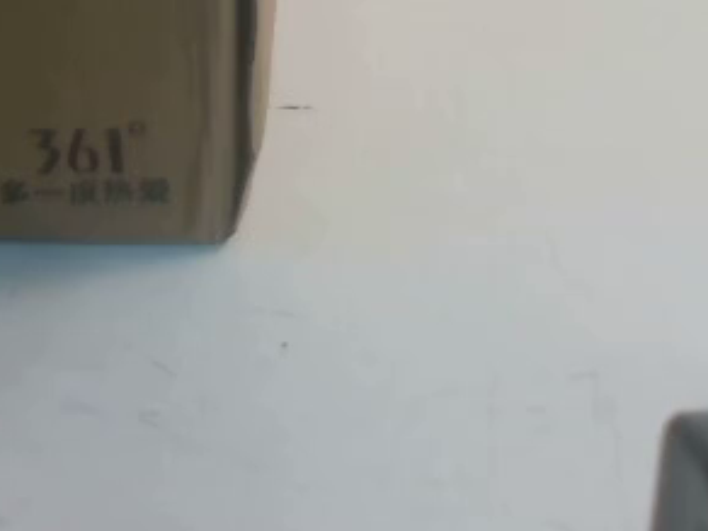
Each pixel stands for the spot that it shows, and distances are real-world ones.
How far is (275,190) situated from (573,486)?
10.6 cm

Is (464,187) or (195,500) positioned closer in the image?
(195,500)

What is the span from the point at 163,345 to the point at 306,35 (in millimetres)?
123

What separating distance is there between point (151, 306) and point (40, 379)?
0.03 metres

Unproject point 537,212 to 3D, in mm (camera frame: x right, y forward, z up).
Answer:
(43, 349, 13)

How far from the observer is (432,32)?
1.323ft

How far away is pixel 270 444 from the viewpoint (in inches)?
11.49

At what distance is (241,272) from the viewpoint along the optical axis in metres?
0.33

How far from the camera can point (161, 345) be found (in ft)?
1.02

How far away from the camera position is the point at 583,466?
29.3cm

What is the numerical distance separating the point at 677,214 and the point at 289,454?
0.384 feet

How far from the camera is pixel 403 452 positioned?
0.29 meters

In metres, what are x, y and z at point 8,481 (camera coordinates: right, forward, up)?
(-0.067, 0.281, -0.042)

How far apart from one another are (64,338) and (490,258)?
3.87 inches

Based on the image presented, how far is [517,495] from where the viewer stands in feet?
0.94

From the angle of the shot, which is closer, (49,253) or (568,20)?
(49,253)

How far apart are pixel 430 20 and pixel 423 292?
0.11 meters

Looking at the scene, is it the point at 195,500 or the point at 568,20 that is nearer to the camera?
the point at 195,500

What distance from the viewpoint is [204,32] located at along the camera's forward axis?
0.29 m

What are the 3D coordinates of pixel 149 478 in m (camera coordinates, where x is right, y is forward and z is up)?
(-0.040, 0.283, -0.042)

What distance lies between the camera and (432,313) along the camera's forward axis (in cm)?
32.2
